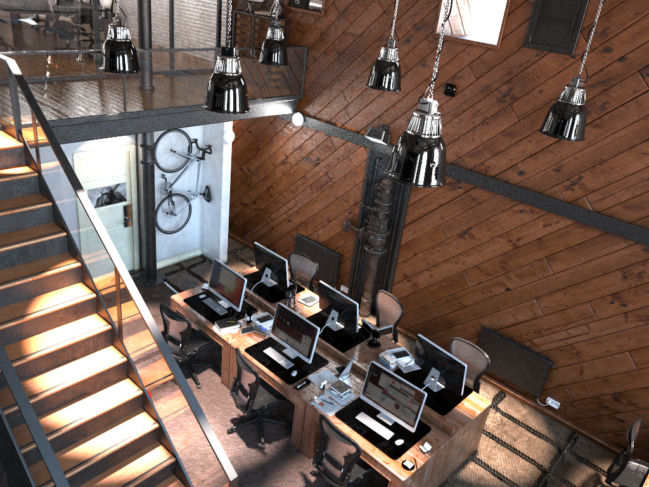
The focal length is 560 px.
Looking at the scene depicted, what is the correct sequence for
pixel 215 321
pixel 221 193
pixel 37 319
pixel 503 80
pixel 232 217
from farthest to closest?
pixel 232 217 > pixel 221 193 > pixel 215 321 > pixel 503 80 > pixel 37 319

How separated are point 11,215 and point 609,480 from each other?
6715 mm

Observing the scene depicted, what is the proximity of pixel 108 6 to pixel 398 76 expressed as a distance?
451 centimetres

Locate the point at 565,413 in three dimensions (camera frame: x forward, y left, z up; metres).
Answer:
(7.49, -3.21, -2.27)

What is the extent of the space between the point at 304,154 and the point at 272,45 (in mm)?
2107

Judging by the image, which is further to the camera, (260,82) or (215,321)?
(260,82)

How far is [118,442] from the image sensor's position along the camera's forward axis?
498 cm

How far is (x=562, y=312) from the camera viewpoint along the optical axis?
282 inches

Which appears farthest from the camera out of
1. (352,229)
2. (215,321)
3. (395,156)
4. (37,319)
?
(352,229)

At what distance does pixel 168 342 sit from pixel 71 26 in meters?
4.63

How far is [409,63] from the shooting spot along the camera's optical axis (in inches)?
303

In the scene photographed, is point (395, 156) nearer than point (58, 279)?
Yes

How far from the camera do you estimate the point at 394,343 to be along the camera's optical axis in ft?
24.5

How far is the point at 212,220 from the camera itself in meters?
10.1

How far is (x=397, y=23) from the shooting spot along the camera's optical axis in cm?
766

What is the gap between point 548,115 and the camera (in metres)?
5.57

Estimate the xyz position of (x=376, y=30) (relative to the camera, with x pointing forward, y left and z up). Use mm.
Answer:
(7903, -726, 2999)

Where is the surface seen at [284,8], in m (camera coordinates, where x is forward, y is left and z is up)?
(8.89, 0.63, 3.71)

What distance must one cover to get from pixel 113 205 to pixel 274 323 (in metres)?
3.76

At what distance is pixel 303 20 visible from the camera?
8739 millimetres

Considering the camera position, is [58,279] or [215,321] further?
[215,321]

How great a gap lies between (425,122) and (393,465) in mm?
3494

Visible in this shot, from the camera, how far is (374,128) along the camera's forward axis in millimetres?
8144
